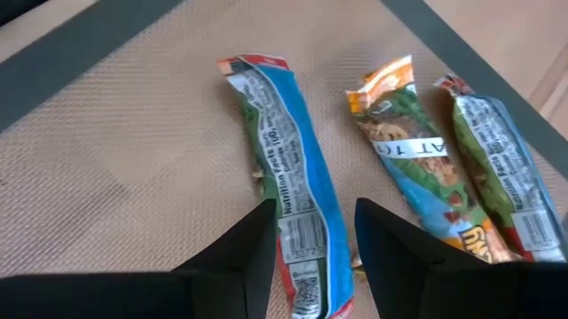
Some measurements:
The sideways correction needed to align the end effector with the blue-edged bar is 1.0 centimeters to the left.
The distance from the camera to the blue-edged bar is 12.1 centimeters.
